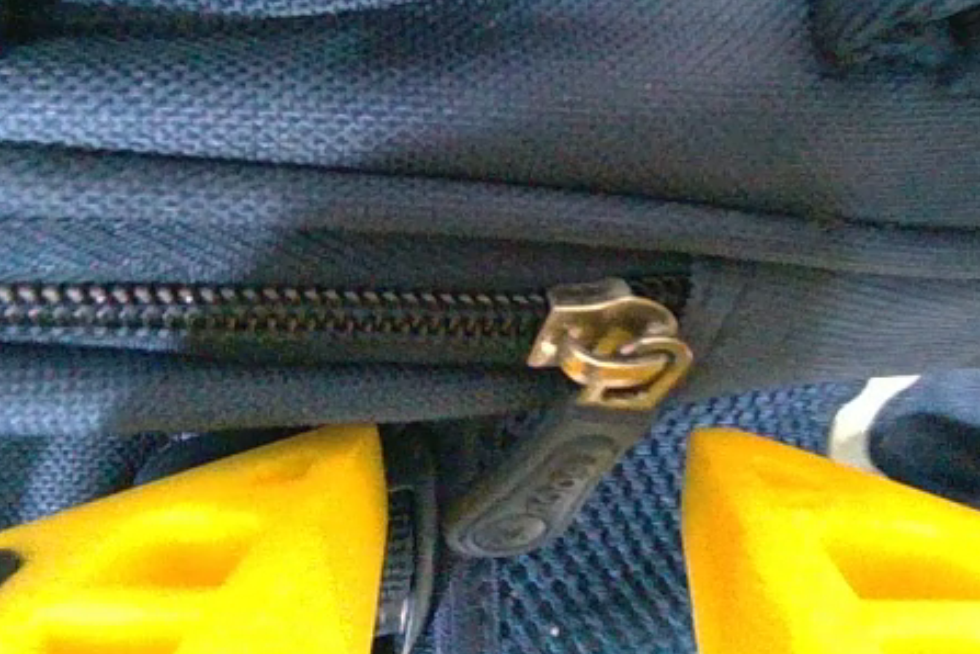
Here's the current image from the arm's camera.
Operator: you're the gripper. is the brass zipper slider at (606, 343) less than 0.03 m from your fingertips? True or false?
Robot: True.
